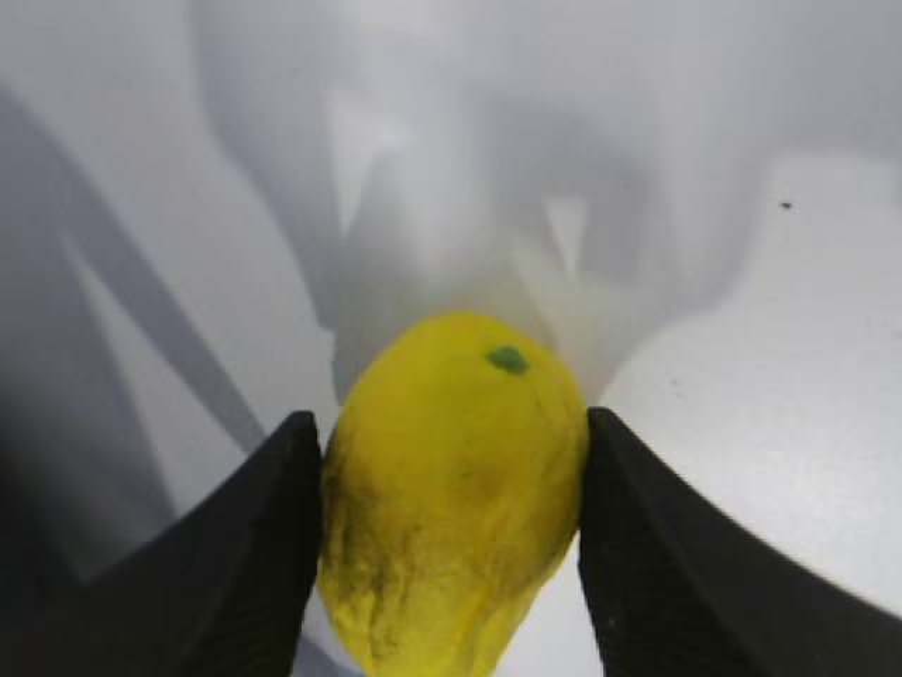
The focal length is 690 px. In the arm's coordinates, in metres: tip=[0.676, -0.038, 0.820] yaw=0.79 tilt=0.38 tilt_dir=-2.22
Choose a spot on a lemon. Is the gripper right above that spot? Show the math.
Lemon: at (451, 481)
Where the gripper would land: (447, 457)
Offset right in the image ≈ 0.005 m
Offset up in the image ≈ 0.006 m, ignoring height (the point only appears below the landing spot because of the viewpoint)
Image right, in the arm's axes = (cos(yaw), sin(yaw)) = (cos(0.79), sin(0.79)) = (0.704, 0.710)
Image up, in the arm's axes = (-sin(yaw), cos(yaw)) = (-0.710, 0.704)
Move = offset right × image right + offset up × image up = 0.005 × (0.704, 0.710) + 0.006 × (-0.710, 0.704) = (-0.001, 0.008) m
New position = tip + move = (0.676, -0.038) + (-0.001, 0.008) = (0.675, -0.030) m
Length of the move = √((-0.001)² + 0.008²) = 0.008 m
Lined up (within 0.02 m)? 0.008 < 0.02, so yes
